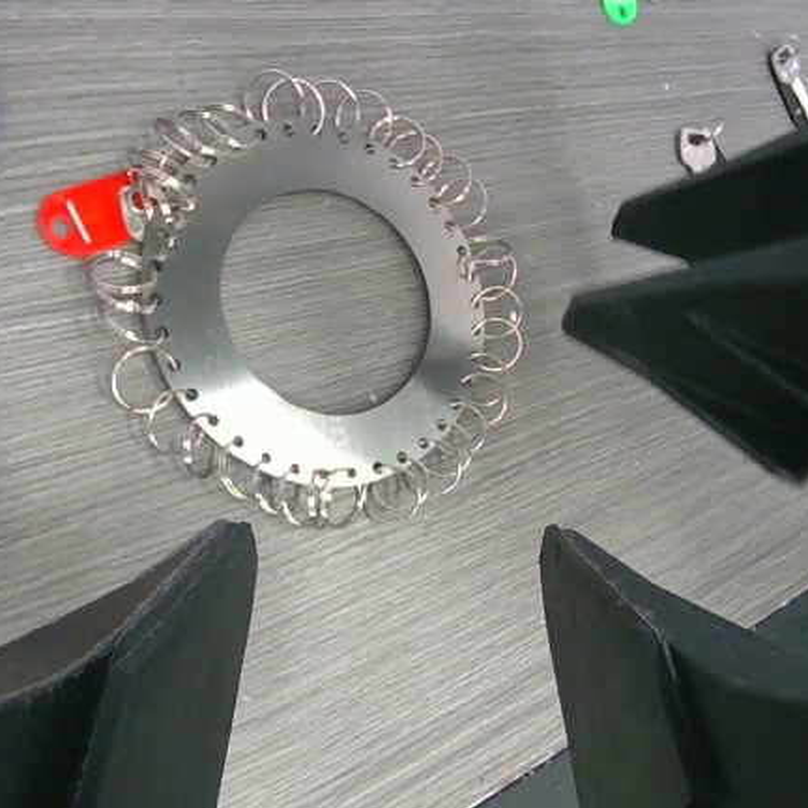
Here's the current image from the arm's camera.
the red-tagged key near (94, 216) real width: 0.9 in
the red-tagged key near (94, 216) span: 1.3 in
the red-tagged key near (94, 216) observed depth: 9.4 in
